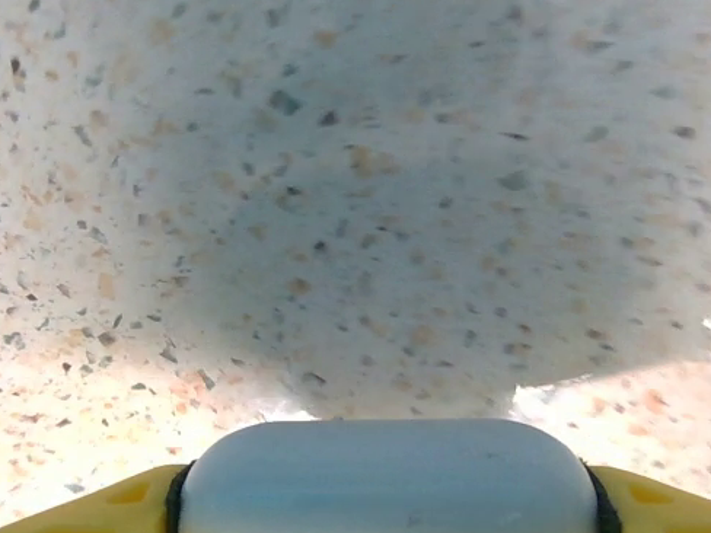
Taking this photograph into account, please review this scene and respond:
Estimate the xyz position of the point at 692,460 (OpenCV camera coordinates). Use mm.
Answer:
(68, 39, 110)

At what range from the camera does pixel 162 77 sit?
95 mm

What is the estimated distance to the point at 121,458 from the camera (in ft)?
0.406

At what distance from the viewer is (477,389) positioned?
0.358 ft

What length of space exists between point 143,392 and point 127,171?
0.149 ft

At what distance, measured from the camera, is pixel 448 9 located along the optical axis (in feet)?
0.287

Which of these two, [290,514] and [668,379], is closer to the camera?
[290,514]

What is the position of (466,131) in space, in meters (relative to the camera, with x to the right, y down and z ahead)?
(0.018, -0.022, 0.093)

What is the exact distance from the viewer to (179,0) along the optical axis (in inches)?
3.59

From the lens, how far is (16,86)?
0.099 metres

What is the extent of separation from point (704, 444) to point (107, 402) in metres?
0.122

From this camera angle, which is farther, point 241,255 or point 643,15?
point 241,255

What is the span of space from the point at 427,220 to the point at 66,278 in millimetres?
69

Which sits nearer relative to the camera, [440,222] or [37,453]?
[440,222]

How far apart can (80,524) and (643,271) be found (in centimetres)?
9.5

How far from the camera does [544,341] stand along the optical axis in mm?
104

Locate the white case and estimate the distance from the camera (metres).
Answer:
[388, 517], 0.068 metres

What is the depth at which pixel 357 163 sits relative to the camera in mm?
97
